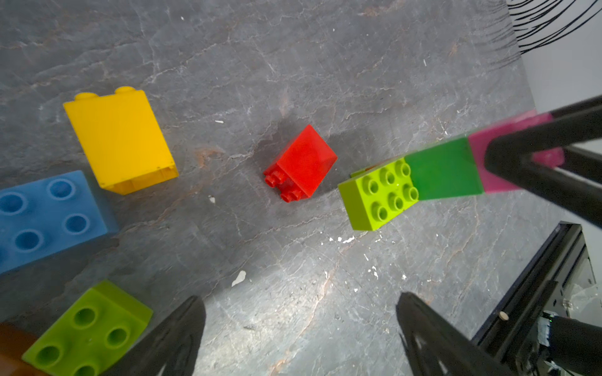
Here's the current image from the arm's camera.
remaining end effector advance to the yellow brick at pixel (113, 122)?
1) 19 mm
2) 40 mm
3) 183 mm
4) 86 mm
2
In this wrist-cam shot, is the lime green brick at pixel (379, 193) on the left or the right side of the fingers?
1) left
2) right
2
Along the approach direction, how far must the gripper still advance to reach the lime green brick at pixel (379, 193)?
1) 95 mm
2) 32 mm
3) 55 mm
3
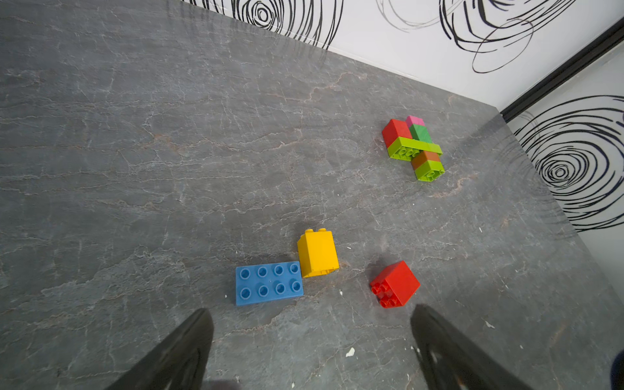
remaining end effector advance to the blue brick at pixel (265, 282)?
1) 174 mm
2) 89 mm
2
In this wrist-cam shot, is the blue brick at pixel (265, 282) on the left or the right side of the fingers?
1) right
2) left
2
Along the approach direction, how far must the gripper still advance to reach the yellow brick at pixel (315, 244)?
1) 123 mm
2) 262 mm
1
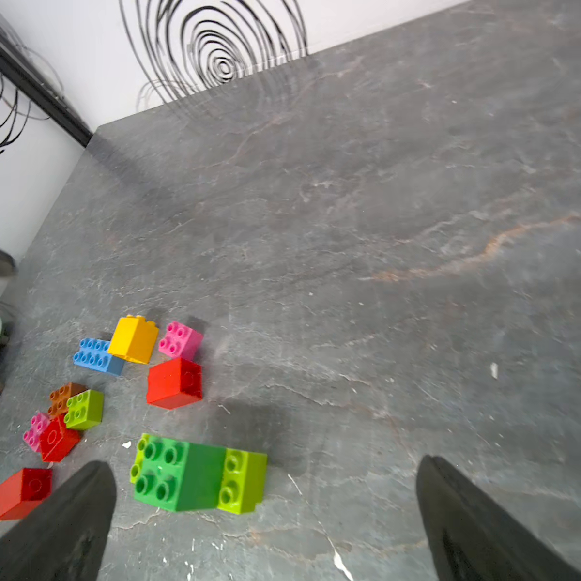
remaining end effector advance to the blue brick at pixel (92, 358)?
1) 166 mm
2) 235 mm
2
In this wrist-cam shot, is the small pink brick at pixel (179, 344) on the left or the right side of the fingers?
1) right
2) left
2
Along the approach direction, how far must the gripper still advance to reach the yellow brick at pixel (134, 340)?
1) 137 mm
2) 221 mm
2
